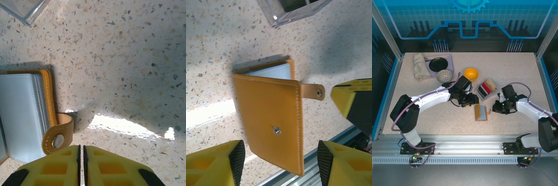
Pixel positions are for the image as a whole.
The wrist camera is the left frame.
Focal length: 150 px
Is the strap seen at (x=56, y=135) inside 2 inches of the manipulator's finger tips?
yes
